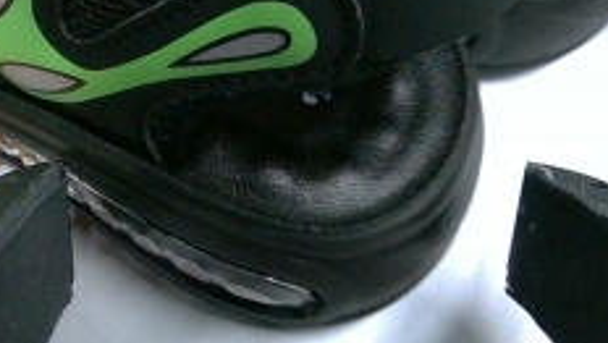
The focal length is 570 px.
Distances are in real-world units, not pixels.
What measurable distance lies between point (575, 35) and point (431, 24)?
76 millimetres

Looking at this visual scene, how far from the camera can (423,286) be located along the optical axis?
11.7 cm

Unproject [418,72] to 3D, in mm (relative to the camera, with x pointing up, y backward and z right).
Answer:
(18, -107, 20)

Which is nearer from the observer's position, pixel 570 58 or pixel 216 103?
pixel 216 103

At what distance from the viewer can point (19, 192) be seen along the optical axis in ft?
0.253

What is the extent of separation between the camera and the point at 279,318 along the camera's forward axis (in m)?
0.105

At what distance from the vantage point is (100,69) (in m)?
0.086

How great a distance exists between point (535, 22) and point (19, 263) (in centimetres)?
11.6

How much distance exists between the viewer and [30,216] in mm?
74

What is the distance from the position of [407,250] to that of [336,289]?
1.4cm

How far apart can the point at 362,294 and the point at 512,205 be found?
0.141 feet

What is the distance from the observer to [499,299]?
0.117 meters

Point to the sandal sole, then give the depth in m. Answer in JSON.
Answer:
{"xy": [263, 260], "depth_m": 0.097}

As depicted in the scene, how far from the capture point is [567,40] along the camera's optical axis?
13.9 centimetres

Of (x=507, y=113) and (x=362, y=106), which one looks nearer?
(x=362, y=106)

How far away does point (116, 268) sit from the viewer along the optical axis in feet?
0.375

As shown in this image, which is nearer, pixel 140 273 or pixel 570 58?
pixel 140 273

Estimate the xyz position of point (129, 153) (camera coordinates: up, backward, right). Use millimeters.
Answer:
(3, -96, -30)
